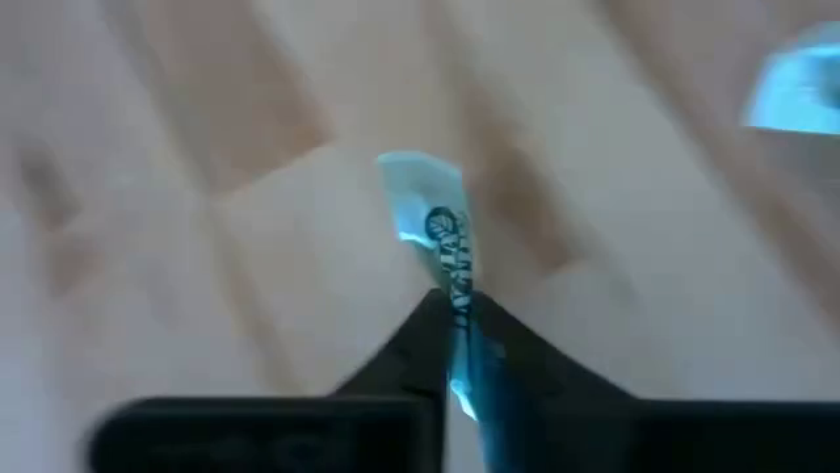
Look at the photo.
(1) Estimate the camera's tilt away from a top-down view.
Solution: 14°
